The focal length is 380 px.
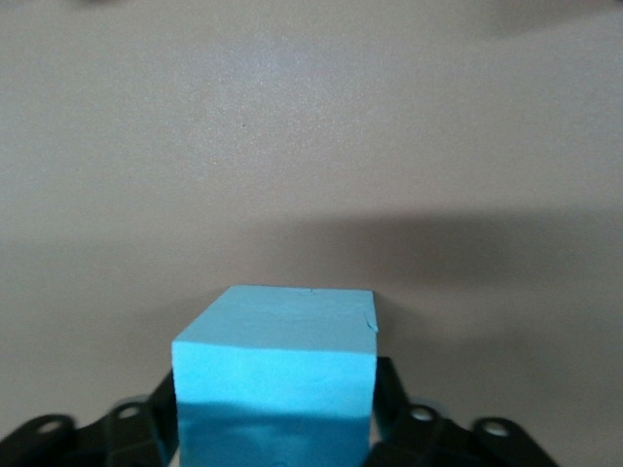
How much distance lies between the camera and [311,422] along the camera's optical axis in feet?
0.384

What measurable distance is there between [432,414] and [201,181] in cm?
13.3

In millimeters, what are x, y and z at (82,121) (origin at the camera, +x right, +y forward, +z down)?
(-110, 177, -54)

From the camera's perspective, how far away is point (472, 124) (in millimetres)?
154

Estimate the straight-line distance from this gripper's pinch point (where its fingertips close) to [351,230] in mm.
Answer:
68

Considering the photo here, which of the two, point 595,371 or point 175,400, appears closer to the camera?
point 175,400

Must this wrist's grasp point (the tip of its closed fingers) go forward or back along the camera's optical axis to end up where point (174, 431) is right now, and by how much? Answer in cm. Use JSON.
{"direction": "back", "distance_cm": 4.0}

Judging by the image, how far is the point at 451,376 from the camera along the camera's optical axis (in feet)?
0.559

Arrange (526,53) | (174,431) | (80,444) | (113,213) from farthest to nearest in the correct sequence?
1. (113,213)
2. (526,53)
3. (174,431)
4. (80,444)

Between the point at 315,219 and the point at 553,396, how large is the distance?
13.1 centimetres

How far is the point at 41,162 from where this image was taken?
0.183 metres

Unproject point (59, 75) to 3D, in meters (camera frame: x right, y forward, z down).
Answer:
(-0.119, 0.175, -0.075)

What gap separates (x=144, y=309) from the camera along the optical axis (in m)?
0.187

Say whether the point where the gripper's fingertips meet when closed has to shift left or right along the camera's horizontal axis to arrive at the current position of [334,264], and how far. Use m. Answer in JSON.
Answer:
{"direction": "right", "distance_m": 0.020}

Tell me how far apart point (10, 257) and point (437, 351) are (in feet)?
0.718

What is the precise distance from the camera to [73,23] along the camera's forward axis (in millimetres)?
170

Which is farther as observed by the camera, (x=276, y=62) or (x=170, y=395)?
(x=276, y=62)

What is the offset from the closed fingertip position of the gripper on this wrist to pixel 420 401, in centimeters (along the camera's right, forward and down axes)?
(6.0, 1.1, 1.8)

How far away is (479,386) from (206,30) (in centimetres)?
19.9

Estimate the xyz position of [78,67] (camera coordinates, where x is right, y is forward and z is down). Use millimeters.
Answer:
(-109, 173, -78)

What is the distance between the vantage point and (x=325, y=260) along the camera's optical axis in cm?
17.1

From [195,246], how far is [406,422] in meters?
0.120

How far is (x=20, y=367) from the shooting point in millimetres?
203

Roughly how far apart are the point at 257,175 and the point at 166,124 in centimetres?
4.8

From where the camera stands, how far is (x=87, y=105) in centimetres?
17.5

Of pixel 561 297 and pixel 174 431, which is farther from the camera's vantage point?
pixel 561 297

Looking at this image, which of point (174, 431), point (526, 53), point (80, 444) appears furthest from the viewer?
point (526, 53)
